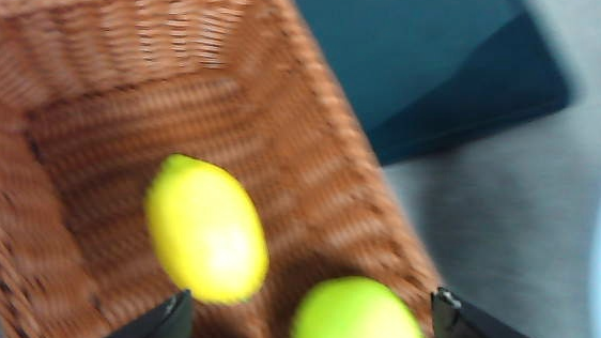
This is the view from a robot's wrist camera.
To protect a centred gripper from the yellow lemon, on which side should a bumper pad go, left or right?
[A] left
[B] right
[A]
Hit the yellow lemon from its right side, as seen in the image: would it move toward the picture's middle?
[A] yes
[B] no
[B]
